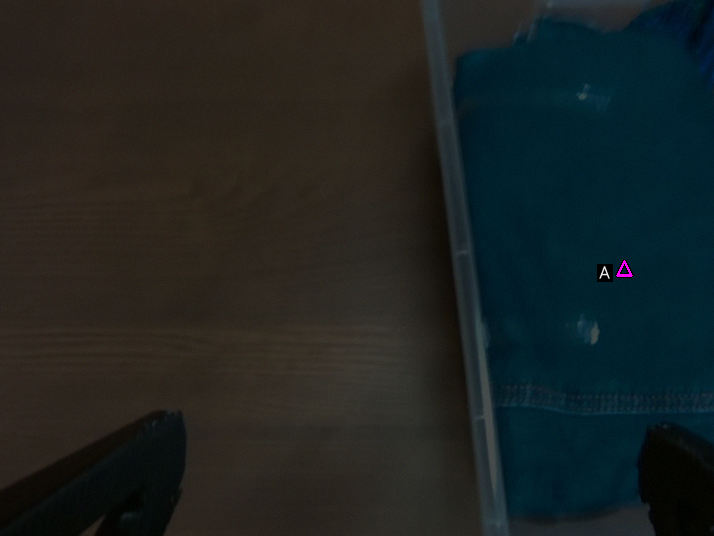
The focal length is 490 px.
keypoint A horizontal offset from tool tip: 11 cm right
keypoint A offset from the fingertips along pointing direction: 17 cm
